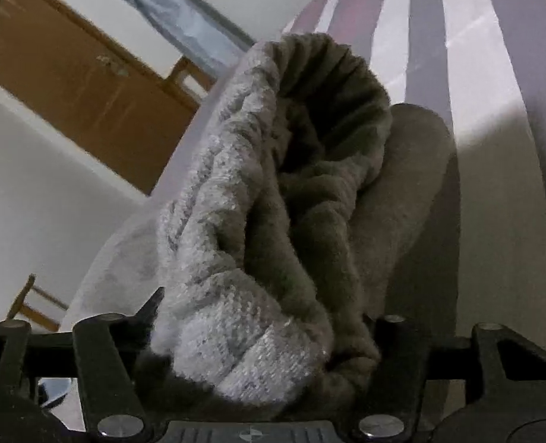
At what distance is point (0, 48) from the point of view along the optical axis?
189.0cm

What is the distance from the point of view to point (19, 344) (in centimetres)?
7.5

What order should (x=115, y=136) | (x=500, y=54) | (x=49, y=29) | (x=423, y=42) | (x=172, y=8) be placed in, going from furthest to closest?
(x=115, y=136)
(x=49, y=29)
(x=172, y=8)
(x=423, y=42)
(x=500, y=54)

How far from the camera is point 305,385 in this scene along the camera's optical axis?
7.6cm

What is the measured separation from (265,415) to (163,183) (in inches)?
38.77

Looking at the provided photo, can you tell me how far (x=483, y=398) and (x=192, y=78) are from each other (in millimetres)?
1892

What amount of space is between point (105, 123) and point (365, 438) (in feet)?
7.553

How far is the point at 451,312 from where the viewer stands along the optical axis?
202mm

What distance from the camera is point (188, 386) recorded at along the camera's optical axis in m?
0.078

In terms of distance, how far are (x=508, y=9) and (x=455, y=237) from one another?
0.205 metres

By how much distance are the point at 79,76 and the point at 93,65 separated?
0.132 m

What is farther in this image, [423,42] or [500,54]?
[423,42]

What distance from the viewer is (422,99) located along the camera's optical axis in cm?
33.1

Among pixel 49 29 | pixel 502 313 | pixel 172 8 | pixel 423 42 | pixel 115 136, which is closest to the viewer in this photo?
pixel 502 313

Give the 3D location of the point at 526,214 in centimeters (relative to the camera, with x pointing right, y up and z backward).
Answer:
(12.5, 0.2, -19.4)

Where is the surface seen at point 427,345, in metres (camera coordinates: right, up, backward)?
(0.032, -0.026, -0.085)

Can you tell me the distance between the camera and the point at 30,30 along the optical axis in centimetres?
175.9

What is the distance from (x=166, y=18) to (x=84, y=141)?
3.486ft

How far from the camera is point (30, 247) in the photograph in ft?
6.851

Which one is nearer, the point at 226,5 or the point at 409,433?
the point at 409,433

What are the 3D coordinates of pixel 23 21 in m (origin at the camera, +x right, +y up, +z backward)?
(-1.197, 0.951, -1.723)

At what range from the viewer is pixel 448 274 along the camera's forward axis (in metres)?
0.218

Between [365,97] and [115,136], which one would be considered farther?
[115,136]
